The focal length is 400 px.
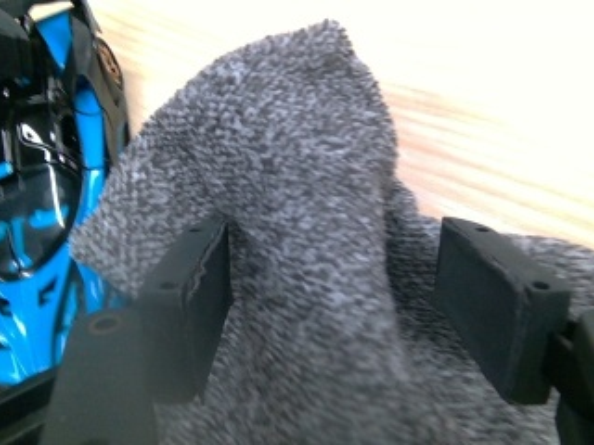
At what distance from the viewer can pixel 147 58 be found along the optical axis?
0.182m

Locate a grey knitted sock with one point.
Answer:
[305, 186]

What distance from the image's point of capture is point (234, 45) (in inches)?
7.07

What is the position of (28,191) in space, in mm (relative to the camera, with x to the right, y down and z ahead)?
(-85, -10, 128)

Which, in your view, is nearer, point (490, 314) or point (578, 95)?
point (490, 314)

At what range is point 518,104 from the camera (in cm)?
15.1

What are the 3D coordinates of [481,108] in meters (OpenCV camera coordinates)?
(0.070, -0.043, 0.153)

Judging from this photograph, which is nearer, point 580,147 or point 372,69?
point 580,147

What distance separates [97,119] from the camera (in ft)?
0.464

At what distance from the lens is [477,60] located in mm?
162

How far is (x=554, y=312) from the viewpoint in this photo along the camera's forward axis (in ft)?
0.212

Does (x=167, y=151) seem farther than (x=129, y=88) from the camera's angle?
No

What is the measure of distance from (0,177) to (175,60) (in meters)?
0.088

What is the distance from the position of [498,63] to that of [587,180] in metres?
0.057

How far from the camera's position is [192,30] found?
0.186 meters

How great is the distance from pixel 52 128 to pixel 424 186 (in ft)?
0.423

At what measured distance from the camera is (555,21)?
6.47 inches

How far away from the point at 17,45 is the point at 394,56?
0.449 ft
